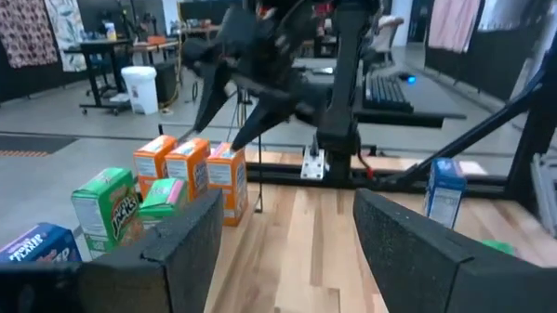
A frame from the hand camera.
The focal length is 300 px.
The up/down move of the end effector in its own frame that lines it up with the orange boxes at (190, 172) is 0.143 m down.
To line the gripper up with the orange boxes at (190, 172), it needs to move 0.126 m left.
